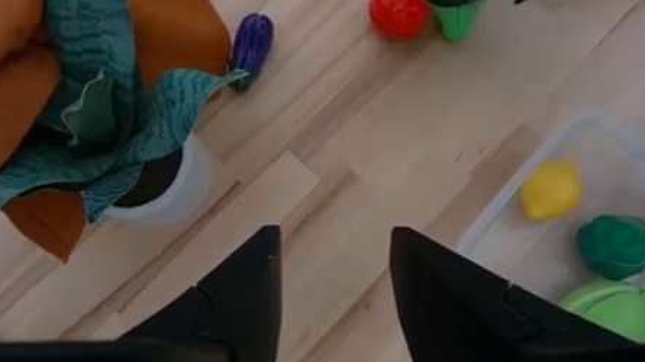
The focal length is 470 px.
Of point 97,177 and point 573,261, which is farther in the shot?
point 573,261

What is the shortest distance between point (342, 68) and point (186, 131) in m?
0.236

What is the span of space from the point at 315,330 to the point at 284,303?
34mm

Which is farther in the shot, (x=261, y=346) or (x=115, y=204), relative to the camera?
(x=115, y=204)

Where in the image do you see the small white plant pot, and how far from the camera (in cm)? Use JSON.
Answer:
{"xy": [168, 186], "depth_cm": 34.6}

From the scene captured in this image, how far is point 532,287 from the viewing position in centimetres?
39.9

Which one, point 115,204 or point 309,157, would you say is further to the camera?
point 309,157

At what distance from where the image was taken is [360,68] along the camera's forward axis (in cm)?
44.2

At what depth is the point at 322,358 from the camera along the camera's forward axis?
38.9 centimetres

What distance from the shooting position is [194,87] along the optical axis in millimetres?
237

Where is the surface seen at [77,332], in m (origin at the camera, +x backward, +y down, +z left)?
(-0.391, 0.130, 0.211)

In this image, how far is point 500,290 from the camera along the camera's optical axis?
2.90 inches

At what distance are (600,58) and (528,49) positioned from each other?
0.065 m

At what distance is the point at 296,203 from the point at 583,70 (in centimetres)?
29.0

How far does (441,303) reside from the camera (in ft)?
0.258

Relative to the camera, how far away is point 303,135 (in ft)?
1.406

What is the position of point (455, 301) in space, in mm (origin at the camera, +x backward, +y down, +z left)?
(-73, 18, -20)

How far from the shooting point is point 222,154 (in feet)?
1.393
